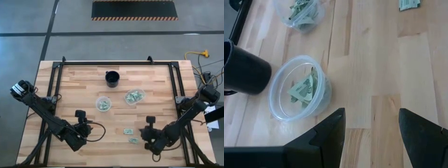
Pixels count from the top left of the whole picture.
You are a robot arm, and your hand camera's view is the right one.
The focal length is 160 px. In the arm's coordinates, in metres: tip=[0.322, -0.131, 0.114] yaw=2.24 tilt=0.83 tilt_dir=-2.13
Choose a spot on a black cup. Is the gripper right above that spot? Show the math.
Black cup: at (232, 72)
Where the gripper would land: (395, 134)
Offset right in the image ≈ -0.281 m
Offset up in the image ≈ 0.116 m
Image right, in the arm's axes = (cos(yaw), sin(yaw)) = (cos(2.24), sin(2.24)) = (-0.620, 0.784)
Image up, in the arm's axes = (-sin(yaw), cos(yaw)) = (-0.784, -0.620)
Move = offset right · image right + offset up · image up = -0.281 · (-0.620, 0.784) + 0.116 · (-0.784, -0.620) = (0.083, -0.292) m
New position = tip + move = (0.322, -0.131) + (0.083, -0.292) = (0.405, -0.423) m
Length of the move = √(0.083² + (-0.292)²) = 0.304 m
Lined up (within 0.02 m)? 0.304 ≥ 0.02, so no
